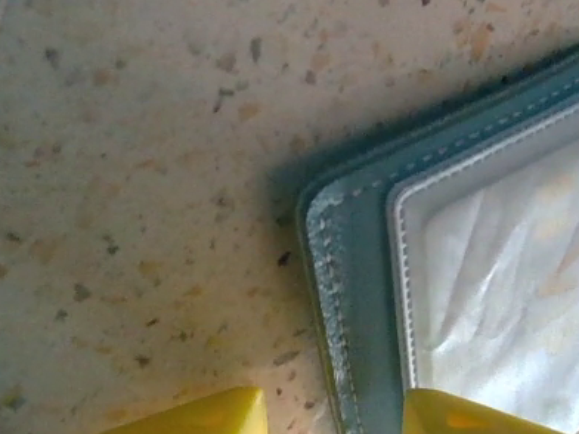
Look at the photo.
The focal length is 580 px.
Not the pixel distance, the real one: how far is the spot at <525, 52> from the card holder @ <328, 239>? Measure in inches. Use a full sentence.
The spot at <525, 52> and the card holder @ <328, 239> are 2 inches apart.
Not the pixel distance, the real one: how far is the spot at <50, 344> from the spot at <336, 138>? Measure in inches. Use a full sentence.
The spot at <50, 344> and the spot at <336, 138> are 2 inches apart.
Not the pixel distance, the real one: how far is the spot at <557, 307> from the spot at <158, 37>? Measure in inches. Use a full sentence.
The spot at <557, 307> and the spot at <158, 37> are 4 inches apart.
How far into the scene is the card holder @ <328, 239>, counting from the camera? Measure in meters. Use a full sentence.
Looking through the camera, the card holder @ <328, 239> is about 0.08 meters away.
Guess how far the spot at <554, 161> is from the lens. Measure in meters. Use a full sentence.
The z-distance from the camera to the spot at <554, 161> is 0.09 meters.
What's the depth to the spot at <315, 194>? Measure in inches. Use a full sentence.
The spot at <315, 194> lies at roughly 3 inches from the camera.
